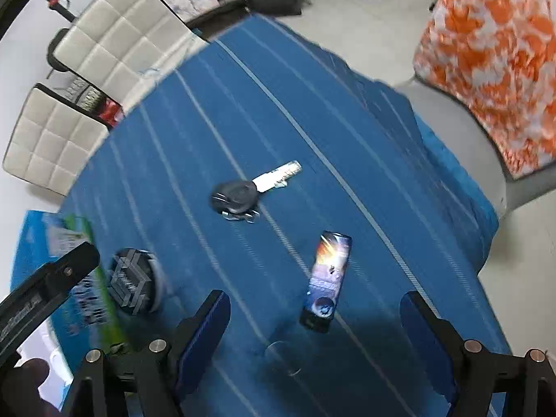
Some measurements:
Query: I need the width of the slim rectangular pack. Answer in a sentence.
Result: A grasp on the slim rectangular pack requires a jaw opening of about 0.026 meters.
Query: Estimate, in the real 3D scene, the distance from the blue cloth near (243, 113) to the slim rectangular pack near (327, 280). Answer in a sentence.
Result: Measured in 3D, the distance from the blue cloth to the slim rectangular pack is 0.180 meters.
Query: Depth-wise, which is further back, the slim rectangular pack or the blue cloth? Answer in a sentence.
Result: Between the slim rectangular pack and the blue cloth, the greater distance from the camera belongs to the blue cloth.
